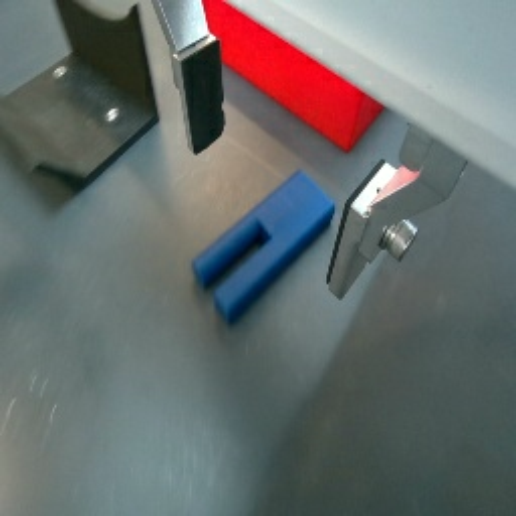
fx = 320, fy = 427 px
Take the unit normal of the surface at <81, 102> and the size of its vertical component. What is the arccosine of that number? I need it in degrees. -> Around 1 degree
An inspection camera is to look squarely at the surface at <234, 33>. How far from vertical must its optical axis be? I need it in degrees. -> Around 90 degrees
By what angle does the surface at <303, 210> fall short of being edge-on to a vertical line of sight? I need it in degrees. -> Around 89 degrees
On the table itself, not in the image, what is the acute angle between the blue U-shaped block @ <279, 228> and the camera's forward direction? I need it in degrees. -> Around 45 degrees
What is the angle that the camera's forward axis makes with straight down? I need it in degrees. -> Around 34 degrees
